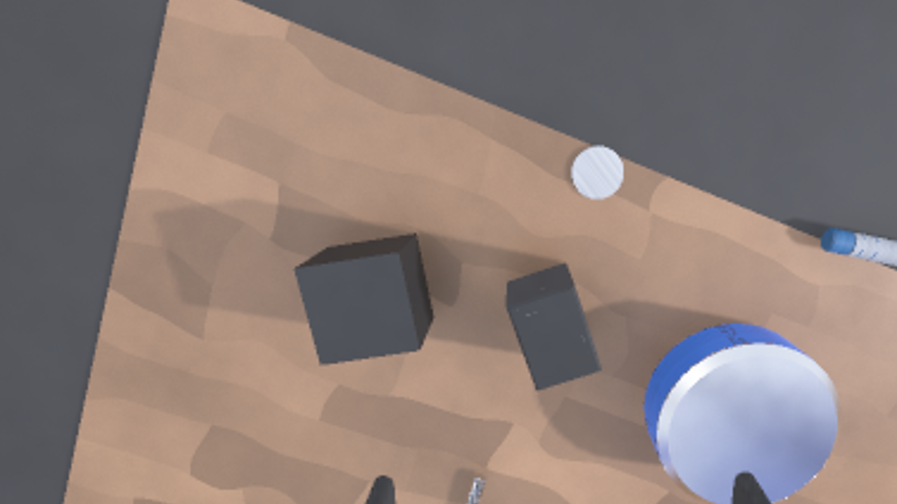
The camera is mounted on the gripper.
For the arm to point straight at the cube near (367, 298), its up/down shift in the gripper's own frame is 0.01m up.
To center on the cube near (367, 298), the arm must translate left.
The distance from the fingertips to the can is 0.16m.
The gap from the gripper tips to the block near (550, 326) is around 0.11m.
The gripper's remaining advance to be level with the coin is 0.15m.
